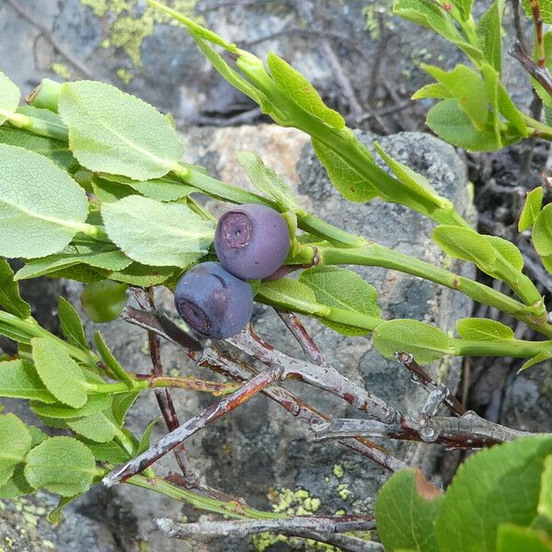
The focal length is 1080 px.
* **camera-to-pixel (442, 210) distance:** 0.115 m
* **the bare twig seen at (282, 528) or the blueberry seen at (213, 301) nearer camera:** the blueberry
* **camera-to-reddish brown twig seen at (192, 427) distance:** 0.106 m
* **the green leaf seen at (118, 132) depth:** 0.108 m
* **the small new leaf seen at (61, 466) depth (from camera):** 0.120 m
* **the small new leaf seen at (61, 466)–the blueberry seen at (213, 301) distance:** 0.032 m
